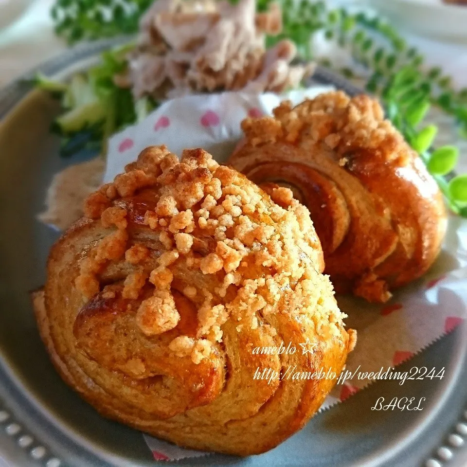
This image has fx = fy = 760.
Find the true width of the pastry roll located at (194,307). roughly 9.4 cm
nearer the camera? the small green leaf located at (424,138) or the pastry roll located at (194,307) the pastry roll
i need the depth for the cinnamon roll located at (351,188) roughly 27.3 cm
